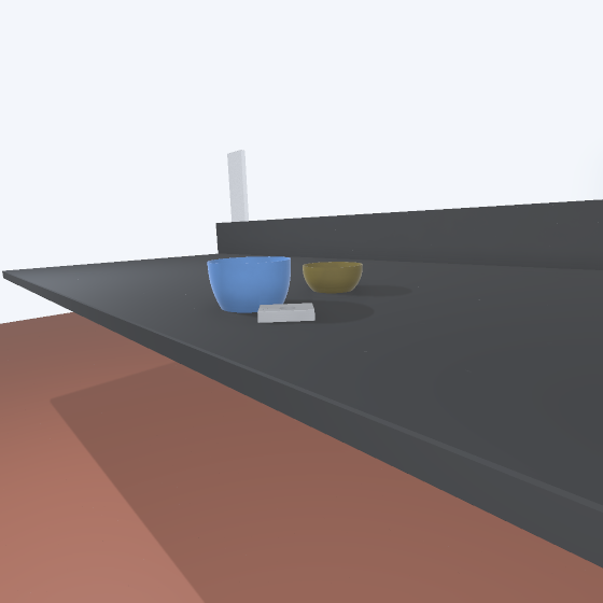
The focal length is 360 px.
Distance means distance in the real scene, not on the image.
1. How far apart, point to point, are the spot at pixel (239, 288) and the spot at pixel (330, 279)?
approx. 199 mm
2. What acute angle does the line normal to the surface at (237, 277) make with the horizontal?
approx. 5°
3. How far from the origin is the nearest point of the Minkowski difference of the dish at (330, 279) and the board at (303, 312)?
approx. 146 mm
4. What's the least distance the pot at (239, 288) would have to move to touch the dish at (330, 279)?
approx. 71 mm
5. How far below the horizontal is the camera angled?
approx. 11°
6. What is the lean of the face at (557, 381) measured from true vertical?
approx. 90°
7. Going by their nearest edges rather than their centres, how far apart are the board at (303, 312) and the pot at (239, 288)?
approx. 13 mm
